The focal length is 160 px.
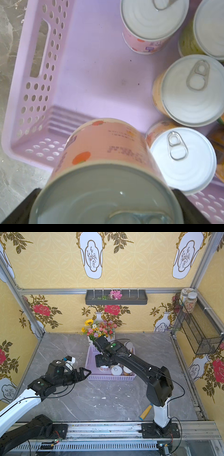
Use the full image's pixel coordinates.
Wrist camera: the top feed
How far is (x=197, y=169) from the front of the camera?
192 millimetres

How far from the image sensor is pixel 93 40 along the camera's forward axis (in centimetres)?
25.0

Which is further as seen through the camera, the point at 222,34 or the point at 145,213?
the point at 222,34

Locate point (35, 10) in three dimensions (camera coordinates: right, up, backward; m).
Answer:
(-0.089, 0.109, -0.175)

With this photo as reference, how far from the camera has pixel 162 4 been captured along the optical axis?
0.183 m

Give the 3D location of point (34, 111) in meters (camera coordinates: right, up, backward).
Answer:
(-0.113, 0.000, -0.223)

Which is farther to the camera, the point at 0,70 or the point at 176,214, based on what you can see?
the point at 0,70

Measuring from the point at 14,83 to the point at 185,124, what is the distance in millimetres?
206

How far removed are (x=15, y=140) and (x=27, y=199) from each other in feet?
0.501

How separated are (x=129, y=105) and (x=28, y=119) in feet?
0.498

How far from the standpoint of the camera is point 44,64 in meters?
0.217

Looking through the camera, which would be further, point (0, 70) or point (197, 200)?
point (0, 70)

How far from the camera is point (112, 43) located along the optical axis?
0.248 metres

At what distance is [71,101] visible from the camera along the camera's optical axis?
262mm

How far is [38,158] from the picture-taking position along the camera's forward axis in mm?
192

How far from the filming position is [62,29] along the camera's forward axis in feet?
0.777

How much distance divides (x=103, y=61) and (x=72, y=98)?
0.251ft
